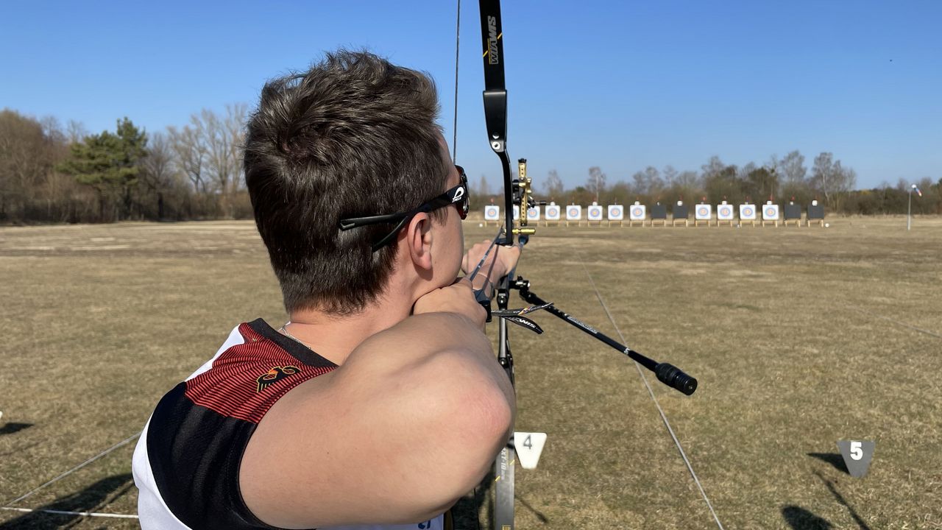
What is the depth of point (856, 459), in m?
3.613
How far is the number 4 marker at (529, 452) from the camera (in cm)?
318.6
